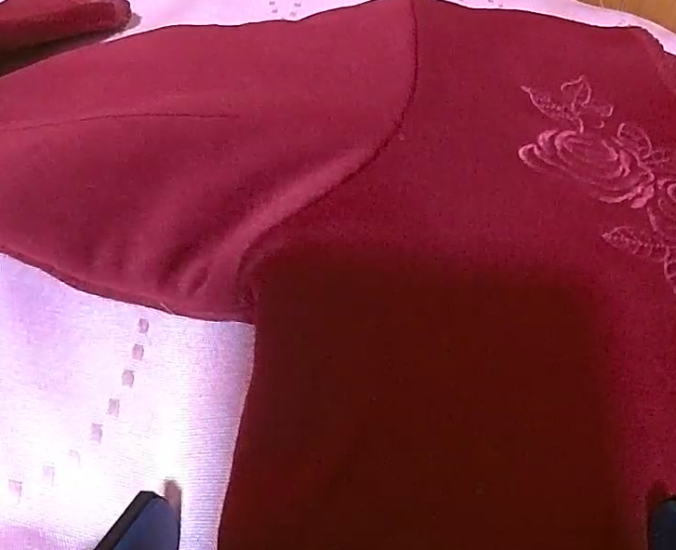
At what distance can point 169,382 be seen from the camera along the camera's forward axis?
4.78 inches

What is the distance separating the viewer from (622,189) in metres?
0.171

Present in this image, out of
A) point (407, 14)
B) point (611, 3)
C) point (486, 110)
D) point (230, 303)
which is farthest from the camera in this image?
point (611, 3)

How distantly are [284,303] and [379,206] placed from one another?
4.2 cm

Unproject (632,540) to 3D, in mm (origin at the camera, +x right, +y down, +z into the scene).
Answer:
(59, 53, 96)

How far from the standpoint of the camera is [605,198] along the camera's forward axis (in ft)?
0.546

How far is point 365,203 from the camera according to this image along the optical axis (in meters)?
0.156

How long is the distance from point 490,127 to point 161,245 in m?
0.115

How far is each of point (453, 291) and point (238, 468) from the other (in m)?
0.066

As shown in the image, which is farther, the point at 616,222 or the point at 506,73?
the point at 506,73

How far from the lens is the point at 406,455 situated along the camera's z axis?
0.107 meters

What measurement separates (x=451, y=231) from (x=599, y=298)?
4.4 cm

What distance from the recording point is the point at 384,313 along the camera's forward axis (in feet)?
0.428

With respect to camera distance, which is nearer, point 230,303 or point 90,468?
point 90,468

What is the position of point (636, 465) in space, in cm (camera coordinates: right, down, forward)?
(6.5, 4.1, 10.7)

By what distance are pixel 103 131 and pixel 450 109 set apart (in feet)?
0.374

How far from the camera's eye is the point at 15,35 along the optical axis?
214 mm

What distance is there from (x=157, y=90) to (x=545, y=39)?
0.564ft

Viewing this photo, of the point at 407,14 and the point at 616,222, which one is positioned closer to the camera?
the point at 616,222

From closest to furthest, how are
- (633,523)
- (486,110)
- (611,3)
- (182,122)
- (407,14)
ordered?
(633,523)
(182,122)
(486,110)
(407,14)
(611,3)

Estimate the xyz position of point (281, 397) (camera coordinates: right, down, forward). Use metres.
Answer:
(-0.012, 0.025, 0.117)

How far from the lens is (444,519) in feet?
0.324

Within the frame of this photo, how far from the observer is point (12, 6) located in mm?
242
